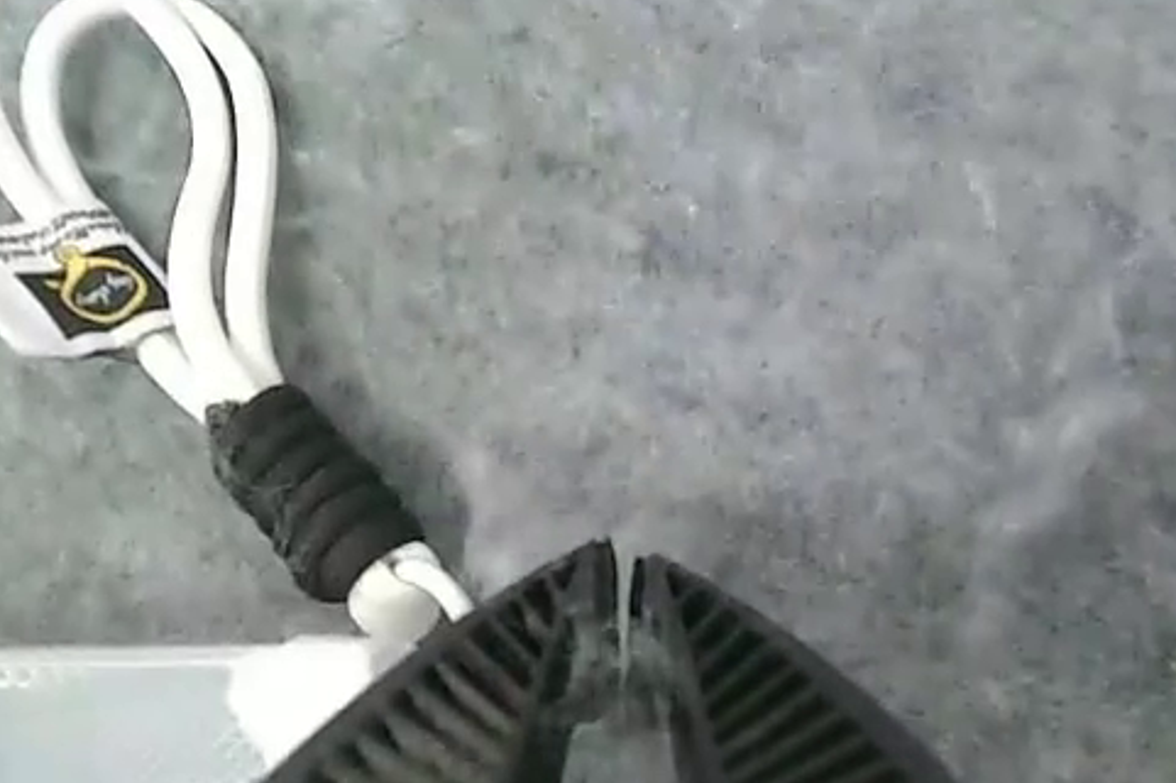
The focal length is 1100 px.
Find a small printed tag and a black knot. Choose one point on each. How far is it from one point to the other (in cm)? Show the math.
Small printed tag: at (52, 272), depth ≈ 16.7 cm
Black knot: at (309, 493), depth ≈ 15.0 cm
Difference in the image plane ≈ 5.5 cm
Depth difference = 16.7 - 15.0 = 1.7 cm
Distance = √(difference in the image plane² + depth difference²) = √(5.5² + 1.7²) = 5.8 cm
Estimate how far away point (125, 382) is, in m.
0.170
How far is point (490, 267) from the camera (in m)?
0.177
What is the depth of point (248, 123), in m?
0.178
